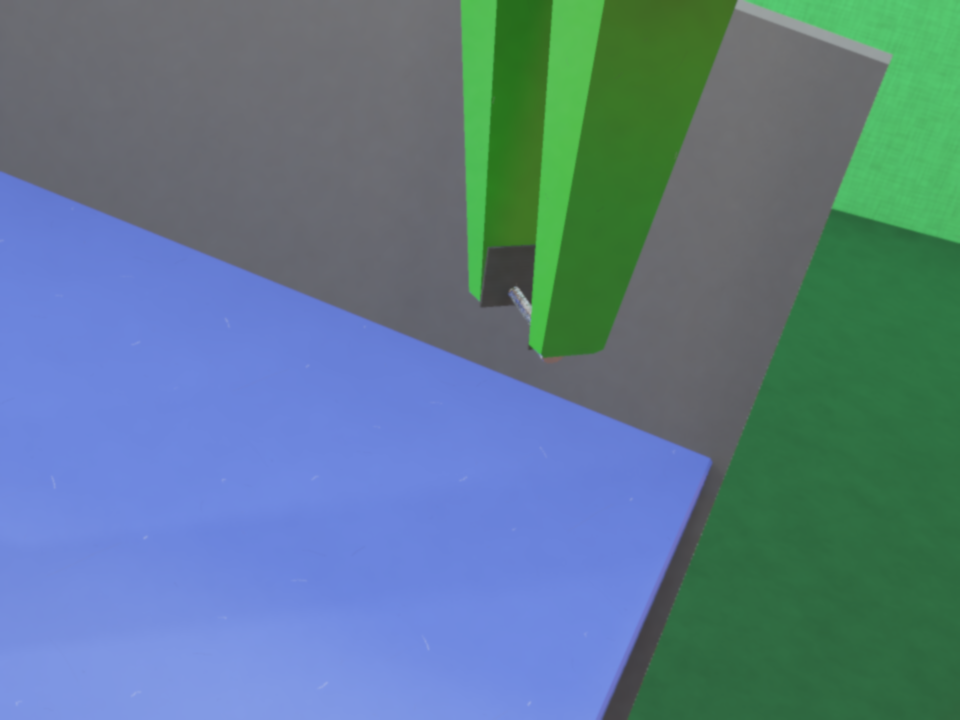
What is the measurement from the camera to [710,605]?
8.448ft

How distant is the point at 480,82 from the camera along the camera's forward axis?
1.391 feet

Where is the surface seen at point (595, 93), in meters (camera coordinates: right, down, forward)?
(0.024, -0.055, 0.380)

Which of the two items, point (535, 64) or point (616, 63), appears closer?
point (616, 63)

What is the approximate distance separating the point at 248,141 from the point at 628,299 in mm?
257

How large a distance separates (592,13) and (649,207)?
0.051m

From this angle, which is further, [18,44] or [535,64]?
[18,44]

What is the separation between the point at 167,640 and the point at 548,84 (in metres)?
0.528

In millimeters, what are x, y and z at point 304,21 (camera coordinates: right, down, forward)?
(-105, -202, 1095)

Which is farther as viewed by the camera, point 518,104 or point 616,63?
point 518,104

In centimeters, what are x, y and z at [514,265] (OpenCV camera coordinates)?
(0.8, -2.3, 44.2)

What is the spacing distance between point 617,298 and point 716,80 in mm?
639

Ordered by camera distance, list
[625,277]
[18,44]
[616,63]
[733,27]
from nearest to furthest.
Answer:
1. [616,63]
2. [625,277]
3. [733,27]
4. [18,44]

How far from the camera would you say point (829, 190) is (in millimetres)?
1038

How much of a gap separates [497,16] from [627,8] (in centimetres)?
4.9

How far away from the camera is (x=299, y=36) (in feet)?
3.611

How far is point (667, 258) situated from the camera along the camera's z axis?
3.562 feet

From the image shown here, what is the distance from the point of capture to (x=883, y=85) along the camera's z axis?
3.814 meters

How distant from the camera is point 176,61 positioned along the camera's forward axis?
1.133 m

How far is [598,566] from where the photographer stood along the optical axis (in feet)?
3.287

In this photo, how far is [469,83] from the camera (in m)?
0.429

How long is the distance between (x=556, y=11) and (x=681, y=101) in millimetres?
33

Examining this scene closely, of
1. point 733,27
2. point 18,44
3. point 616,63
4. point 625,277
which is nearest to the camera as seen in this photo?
point 616,63
